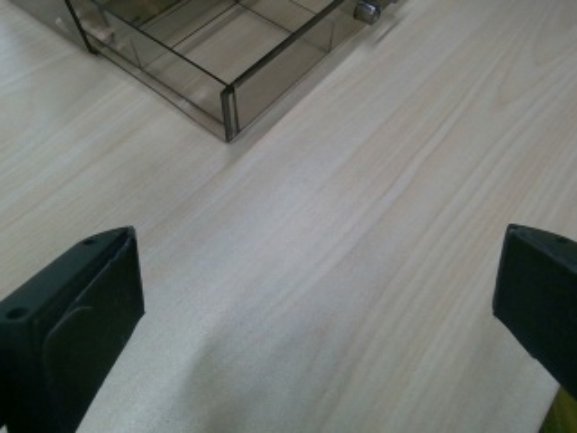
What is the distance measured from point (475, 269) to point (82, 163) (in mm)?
172

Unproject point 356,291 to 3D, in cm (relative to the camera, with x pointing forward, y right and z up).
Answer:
(14.8, 2.5, -2.8)

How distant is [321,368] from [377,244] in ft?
0.174

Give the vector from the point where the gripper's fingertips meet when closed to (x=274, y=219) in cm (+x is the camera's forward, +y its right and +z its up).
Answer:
(4.8, -1.3, 0.6)

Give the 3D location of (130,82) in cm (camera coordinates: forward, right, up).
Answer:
(19.6, -8.0, 6.8)

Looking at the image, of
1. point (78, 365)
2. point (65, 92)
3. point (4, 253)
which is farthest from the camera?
point (65, 92)

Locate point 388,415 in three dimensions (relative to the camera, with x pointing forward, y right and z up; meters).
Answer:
(0.129, 0.033, -0.066)

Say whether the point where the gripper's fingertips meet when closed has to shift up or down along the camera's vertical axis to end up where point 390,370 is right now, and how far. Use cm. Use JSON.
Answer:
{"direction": "down", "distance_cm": 4.6}

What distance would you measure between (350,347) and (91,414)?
9.0 centimetres

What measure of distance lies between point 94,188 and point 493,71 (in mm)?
205

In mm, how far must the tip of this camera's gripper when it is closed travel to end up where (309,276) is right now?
40

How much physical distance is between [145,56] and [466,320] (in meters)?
0.178

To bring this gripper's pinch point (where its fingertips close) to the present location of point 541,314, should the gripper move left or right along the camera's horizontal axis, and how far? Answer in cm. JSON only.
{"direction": "right", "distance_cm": 4.4}

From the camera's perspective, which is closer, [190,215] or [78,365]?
[78,365]

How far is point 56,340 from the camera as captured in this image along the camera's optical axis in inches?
2.40

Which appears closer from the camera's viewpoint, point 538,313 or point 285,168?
point 538,313

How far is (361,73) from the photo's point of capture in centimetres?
20.4

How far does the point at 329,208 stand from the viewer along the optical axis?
0.165 metres

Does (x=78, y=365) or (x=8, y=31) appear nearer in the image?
(x=78, y=365)

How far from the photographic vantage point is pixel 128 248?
3.31 inches

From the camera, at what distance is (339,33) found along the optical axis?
8.08 inches

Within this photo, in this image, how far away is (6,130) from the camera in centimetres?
17.9

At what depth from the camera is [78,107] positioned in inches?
7.35

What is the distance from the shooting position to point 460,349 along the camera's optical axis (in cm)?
14.0

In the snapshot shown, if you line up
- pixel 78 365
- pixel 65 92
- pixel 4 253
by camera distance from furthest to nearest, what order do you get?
1. pixel 65 92
2. pixel 4 253
3. pixel 78 365

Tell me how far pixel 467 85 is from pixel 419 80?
0.025 metres

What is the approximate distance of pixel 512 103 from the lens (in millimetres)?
196
